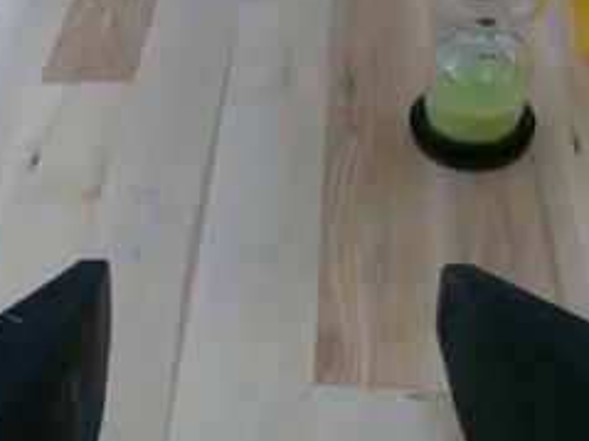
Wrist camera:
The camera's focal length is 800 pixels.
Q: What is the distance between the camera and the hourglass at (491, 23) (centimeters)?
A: ~26.5 centimeters.
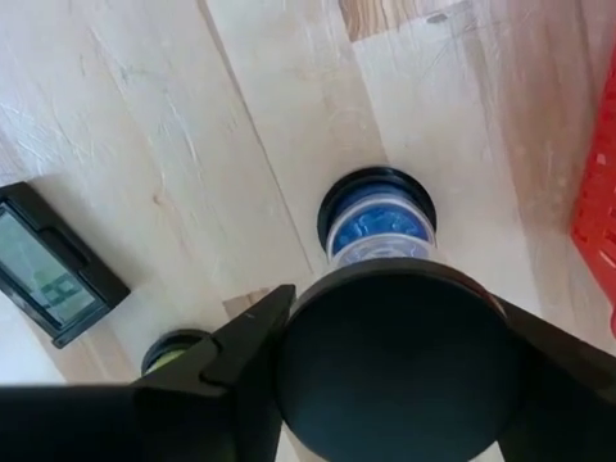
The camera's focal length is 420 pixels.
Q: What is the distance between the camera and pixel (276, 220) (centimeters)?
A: ~17.1 centimeters.
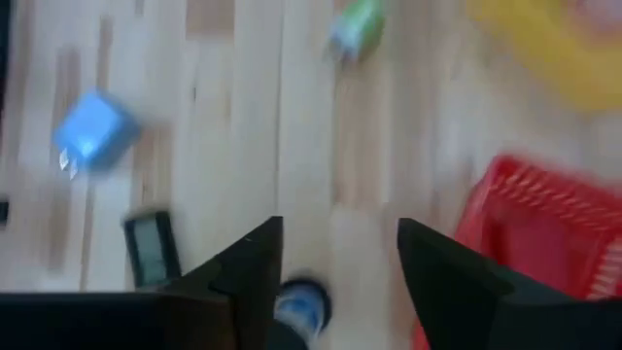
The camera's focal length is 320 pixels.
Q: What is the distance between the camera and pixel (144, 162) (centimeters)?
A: ~27.6 centimeters.
